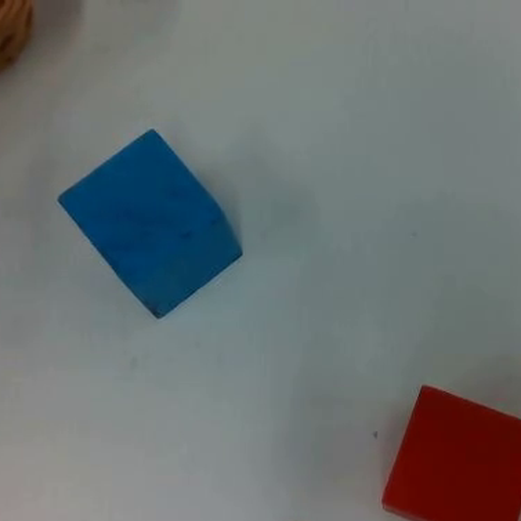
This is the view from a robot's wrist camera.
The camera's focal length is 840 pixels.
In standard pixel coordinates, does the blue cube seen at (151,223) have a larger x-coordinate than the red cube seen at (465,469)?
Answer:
no
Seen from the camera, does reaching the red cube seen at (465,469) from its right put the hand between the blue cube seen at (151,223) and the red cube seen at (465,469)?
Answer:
no
